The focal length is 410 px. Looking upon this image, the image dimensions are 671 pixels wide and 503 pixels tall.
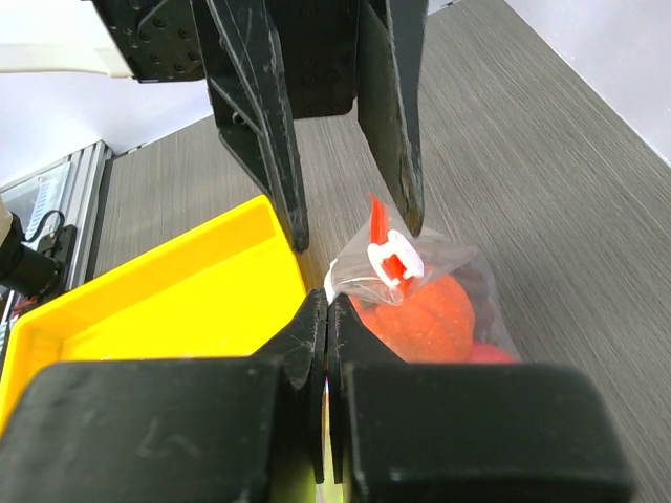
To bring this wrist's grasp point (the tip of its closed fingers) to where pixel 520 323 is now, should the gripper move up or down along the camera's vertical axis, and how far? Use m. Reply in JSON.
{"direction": "down", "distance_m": 0.047}

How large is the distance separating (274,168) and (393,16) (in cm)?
6.1

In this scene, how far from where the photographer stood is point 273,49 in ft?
0.404

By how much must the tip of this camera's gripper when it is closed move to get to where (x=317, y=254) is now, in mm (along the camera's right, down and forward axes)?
(-21, -14, 334)

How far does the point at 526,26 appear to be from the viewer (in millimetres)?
559

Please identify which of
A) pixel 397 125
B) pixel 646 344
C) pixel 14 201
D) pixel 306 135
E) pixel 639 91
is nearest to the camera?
pixel 397 125

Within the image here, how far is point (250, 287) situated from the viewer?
49.1 centimetres

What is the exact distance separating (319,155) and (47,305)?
1.317ft

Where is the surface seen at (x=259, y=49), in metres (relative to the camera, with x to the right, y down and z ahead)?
(-0.023, -0.060, 0.122)

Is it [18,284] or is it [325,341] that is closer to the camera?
[325,341]

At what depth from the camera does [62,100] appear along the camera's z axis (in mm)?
723

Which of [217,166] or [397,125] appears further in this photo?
[217,166]

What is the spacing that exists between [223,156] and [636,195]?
0.536 metres

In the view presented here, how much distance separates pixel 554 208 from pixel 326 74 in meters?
0.328

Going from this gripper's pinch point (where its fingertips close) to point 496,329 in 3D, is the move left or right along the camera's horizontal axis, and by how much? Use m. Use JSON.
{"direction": "right", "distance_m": 0.145}

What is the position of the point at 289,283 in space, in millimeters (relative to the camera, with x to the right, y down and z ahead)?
(-54, 37, 474)

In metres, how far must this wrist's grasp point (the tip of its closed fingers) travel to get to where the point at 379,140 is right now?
0.062

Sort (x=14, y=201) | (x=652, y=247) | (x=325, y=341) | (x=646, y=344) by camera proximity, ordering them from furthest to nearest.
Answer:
(x=14, y=201)
(x=652, y=247)
(x=646, y=344)
(x=325, y=341)

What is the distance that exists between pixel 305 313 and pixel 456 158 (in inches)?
16.49

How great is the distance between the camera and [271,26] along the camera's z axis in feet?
0.404

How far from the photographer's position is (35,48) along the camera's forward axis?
24.9 cm

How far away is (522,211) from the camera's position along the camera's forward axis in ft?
1.380

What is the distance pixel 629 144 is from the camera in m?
0.418

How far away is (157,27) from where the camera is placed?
0.218 meters

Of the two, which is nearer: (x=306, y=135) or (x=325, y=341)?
(x=325, y=341)

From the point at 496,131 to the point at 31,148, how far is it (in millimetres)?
835

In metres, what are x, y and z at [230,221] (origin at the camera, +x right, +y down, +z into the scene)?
(-0.128, -0.035, 0.491)
